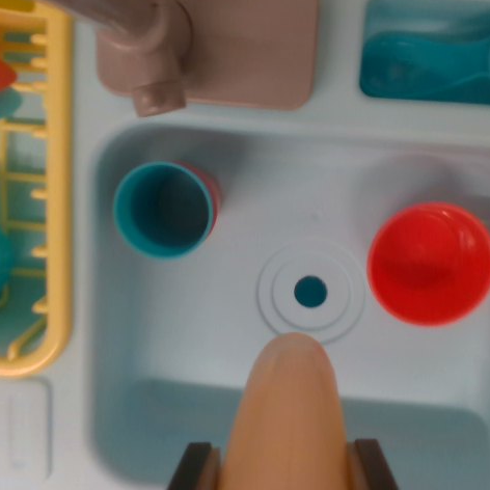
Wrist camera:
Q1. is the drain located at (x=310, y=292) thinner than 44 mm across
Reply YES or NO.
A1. YES

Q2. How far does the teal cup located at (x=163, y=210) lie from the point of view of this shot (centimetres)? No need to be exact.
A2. Depth: 32 cm.

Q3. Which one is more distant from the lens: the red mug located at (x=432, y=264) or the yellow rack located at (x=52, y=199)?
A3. The red mug is the farther one.

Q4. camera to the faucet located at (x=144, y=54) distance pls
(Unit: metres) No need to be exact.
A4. Looks like 0.21 m.

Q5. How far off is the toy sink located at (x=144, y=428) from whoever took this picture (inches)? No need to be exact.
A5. Around 13 in.

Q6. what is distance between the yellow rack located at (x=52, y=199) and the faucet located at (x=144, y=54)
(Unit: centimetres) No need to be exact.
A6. That's roughly 9 cm.

